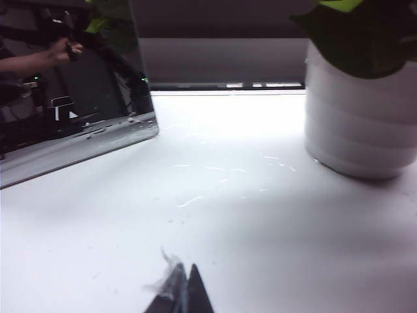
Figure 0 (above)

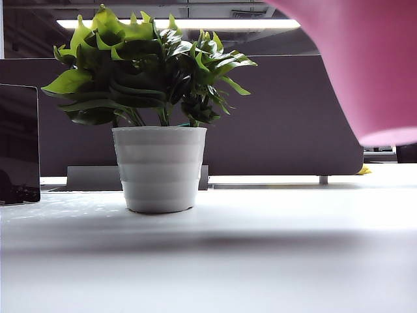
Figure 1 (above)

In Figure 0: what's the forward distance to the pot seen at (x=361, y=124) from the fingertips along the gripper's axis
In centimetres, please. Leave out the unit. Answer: 18.5
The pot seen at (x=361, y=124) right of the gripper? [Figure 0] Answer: Yep.
